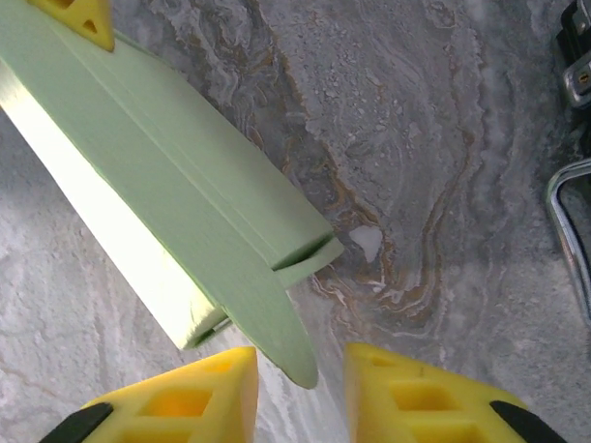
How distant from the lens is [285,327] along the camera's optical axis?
0.102m

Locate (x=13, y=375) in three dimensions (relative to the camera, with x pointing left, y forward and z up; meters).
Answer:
(0.166, 0.220, -0.090)

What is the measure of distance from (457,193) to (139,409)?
213 millimetres

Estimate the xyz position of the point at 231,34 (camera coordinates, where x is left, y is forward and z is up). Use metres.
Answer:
(0.043, 0.251, 0.125)

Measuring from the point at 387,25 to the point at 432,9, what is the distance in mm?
33

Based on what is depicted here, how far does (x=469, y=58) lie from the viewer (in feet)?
0.799

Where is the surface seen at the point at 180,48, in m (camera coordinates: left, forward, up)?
(0.077, 0.251, 0.115)

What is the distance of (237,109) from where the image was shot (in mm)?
243

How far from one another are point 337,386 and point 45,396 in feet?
0.553

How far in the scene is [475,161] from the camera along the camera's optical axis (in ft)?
0.763

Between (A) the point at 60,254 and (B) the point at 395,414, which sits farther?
(A) the point at 60,254

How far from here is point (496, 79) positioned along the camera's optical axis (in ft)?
0.789

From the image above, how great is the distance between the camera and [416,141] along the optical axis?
0.236m

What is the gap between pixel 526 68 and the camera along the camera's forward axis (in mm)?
241

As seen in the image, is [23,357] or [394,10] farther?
[394,10]

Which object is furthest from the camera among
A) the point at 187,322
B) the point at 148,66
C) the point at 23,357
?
the point at 23,357

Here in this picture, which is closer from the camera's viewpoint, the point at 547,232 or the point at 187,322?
the point at 187,322

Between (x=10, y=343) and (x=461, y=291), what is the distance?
0.269 m

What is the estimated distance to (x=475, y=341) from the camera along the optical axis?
216mm

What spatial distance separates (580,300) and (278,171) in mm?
191

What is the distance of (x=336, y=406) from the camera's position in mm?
212

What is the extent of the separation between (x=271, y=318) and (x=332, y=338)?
129mm

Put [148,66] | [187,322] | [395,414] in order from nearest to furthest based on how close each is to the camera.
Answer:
[395,414], [187,322], [148,66]
